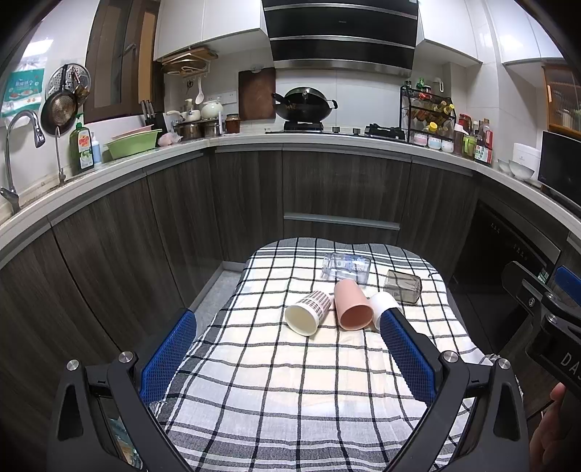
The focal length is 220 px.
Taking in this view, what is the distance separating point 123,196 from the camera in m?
0.55

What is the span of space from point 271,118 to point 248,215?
757 mm

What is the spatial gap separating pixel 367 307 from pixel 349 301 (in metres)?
0.04

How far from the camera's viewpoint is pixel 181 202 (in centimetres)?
86.7

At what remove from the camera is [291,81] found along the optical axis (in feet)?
3.96

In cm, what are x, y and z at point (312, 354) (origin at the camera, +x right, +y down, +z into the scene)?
(4.7, 20.7, 38.6)

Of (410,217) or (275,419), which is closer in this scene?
(275,419)

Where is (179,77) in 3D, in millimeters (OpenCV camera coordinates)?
(-810, -1271, 1168)

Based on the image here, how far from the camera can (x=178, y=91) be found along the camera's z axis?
4.017 feet

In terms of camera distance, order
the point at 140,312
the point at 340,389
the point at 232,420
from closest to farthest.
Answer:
the point at 232,420
the point at 340,389
the point at 140,312

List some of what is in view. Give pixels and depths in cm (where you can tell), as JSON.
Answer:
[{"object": "sink tap", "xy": [40, 138]}, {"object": "kitchen counter", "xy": [327, 140], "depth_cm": 86.6}, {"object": "smoky square glass", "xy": [403, 286]}, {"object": "clear glass", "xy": [347, 268]}, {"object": "checked cloth", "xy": [291, 381], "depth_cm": 33.3}, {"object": "patterned paper cup", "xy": [309, 312], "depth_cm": 40.1}]

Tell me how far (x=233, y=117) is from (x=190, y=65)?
0.51 m

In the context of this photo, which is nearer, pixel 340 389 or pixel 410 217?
pixel 340 389

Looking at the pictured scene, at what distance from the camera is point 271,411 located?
275 mm

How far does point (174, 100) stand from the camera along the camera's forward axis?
1.25 metres

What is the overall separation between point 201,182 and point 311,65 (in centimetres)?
102.6

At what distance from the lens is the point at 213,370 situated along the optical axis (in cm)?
32.6

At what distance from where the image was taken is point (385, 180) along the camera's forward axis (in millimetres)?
915
